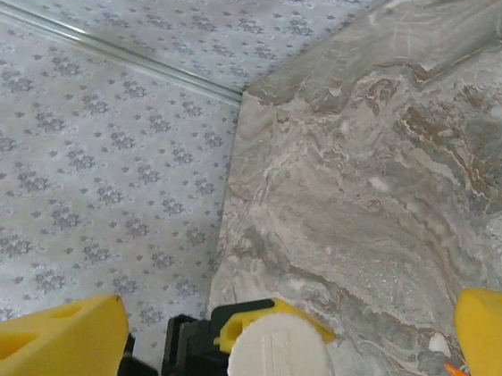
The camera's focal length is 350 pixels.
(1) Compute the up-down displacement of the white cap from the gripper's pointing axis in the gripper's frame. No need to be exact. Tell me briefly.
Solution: Just 5 cm down.
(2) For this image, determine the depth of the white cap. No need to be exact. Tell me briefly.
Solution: Roughly 14 cm.
